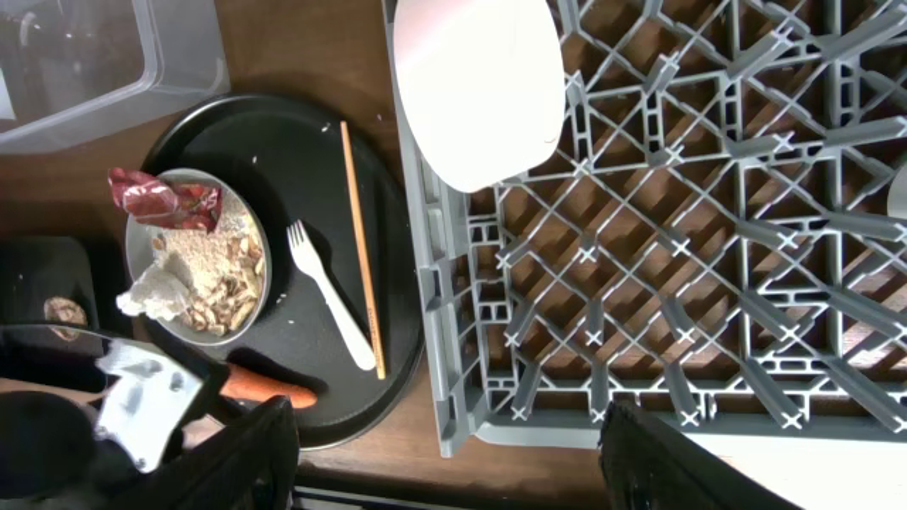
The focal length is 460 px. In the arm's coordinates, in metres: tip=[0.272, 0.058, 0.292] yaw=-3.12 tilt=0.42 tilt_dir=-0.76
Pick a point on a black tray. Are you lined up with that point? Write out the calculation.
Black tray: pixel (260, 139)
Where the gripper would land: (561, 249)
Offset right in the picture ~ -0.291 m
Offset up in the picture ~ 0.097 m
Picture right, in the arm's axes = (cos(yaw), sin(yaw)) = (cos(-3.12), sin(-3.12)) = (-1.000, -0.022)
Picture up, in the arm's axes = (-sin(yaw), cos(yaw)) = (0.022, -1.000)
Move = offset right * picture right + offset up * picture up = -0.291 * (-1.000, -0.022) + 0.097 * (0.022, -1.000) = (0.293, -0.091) m
Goal = tip + move = (0.272, 0.058) + (0.293, -0.091) = (0.565, -0.033) m
Distance to move = sqrt(0.293**2 + (-0.091)**2) = 0.307 m
Lined up (within 0.02 m)? 0.307 >= 0.02, so no
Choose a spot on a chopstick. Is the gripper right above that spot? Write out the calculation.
Chopstick: pixel (345, 132)
Where the gripper would land: (561, 249)
Offset right in the picture ~ -0.184 m
Offset up in the picture ~ 0.097 m
Picture right, in the arm's axes = (cos(yaw), sin(yaw)) = (cos(-3.12), sin(-3.12)) = (-1.000, -0.022)
Picture up, in the arm's axes = (-sin(yaw), cos(yaw)) = (0.022, -1.000)
Move = offset right * picture right + offset up * picture up = -0.184 * (-1.000, -0.022) + 0.097 * (0.022, -1.000) = (0.186, -0.093) m
Goal = tip + move = (0.272, 0.058) + (0.186, -0.093) = (0.458, -0.035) m
Distance to move = sqrt(0.186**2 + (-0.093)**2) = 0.208 m
Lined up (within 0.02 m)? 0.208 >= 0.02, so no
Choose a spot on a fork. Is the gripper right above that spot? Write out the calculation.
Fork: pixel (306, 259)
Where the gripper would land: (561, 249)
Offset right in the picture ~ -0.240 m
Offset up in the picture ~ -0.020 m
Picture right, in the arm's axes = (cos(yaw), sin(yaw)) = (cos(-3.12), sin(-3.12)) = (-1.000, -0.022)
Picture up, in the arm's axes = (-sin(yaw), cos(yaw)) = (0.022, -1.000)
Move = offset right * picture right + offset up * picture up = -0.240 * (-1.000, -0.022) + (-0.020) * (0.022, -1.000) = (0.240, 0.025) m
Goal = tip + move = (0.272, 0.058) + (0.240, 0.025) = (0.512, 0.083) m
Distance to move = sqrt(0.240**2 + 0.025**2) = 0.241 m
Lined up (within 0.02 m)? 0.241 >= 0.02, so no
